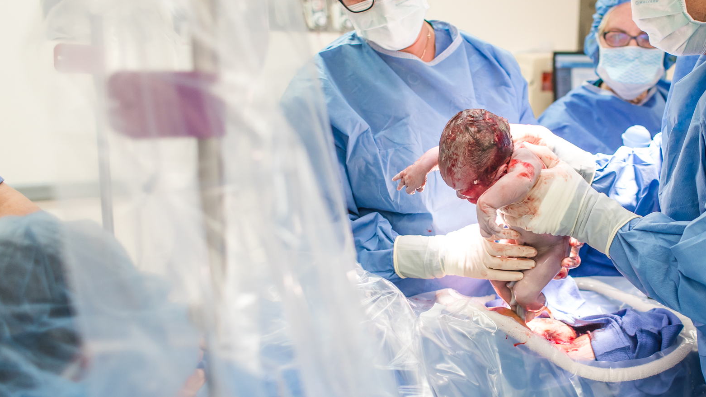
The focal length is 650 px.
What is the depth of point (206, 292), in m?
0.56
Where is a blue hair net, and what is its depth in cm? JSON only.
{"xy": [602, 12], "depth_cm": 177.9}
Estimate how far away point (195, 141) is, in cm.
55.7
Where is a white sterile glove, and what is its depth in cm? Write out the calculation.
Location: (460, 255)
Edges: (393, 254), (534, 261)
Apparent size = √((534 − 393)² + (261 − 254)²) = 141 px
Real size ≈ 23.8 cm
Depth = focal length × real size / apparent size = 650 × 23.8 / 141 = 109.7 cm
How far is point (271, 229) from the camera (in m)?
0.57
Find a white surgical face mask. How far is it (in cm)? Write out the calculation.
Location: (393, 20)
Edges: (358, 35), (429, 5)
Apparent size = √((429 − 358)² + (35 − 5)²) = 77 px
Real size ≈ 13.9 cm
Depth = focal length × real size / apparent size = 650 × 13.9 / 77 = 117.3 cm
